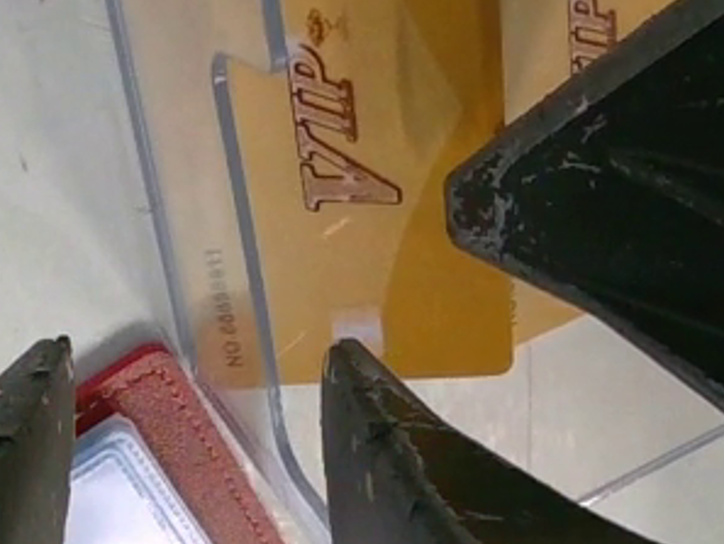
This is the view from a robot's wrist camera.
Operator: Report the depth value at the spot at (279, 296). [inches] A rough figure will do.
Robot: 7 inches, roughly.
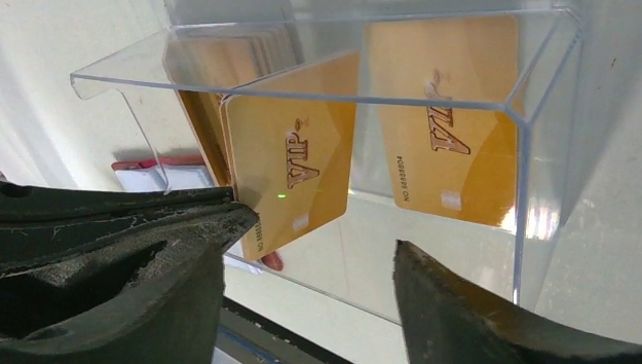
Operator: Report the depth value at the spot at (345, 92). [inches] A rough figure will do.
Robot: 7 inches, roughly.
